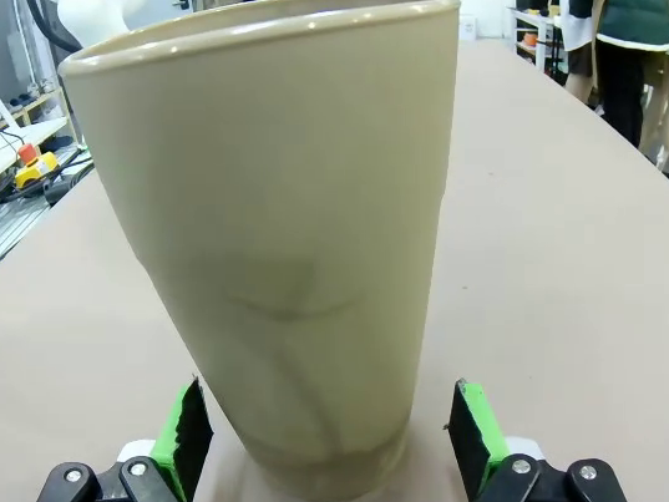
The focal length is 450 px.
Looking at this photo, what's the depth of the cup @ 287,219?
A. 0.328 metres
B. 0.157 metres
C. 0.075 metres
C. 0.075 metres
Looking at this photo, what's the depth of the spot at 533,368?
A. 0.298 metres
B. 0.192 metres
B. 0.192 metres
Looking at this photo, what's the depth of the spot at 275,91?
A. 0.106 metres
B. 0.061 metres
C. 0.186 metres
B. 0.061 metres
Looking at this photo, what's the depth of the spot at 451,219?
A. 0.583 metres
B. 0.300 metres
B. 0.300 metres
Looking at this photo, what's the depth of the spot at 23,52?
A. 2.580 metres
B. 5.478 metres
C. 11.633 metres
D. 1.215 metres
A. 2.580 metres
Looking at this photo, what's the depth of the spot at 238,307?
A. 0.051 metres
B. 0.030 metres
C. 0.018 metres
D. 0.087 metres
D. 0.087 metres
